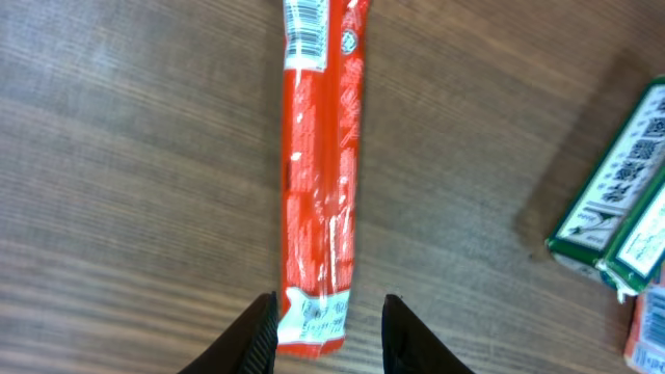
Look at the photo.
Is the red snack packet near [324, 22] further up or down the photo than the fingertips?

The red snack packet near [324, 22] is further up in the photo.

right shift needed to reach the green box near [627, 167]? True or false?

True.

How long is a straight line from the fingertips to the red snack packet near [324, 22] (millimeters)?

95 millimeters.

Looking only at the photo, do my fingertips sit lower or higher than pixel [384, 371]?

In the photo, the fingertips appear higher than pixel [384, 371].

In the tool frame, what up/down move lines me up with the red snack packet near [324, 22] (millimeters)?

It's 74 millimeters up in the gripper's frame.

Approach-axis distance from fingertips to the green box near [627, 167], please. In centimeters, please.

Still 6.5 centimeters.

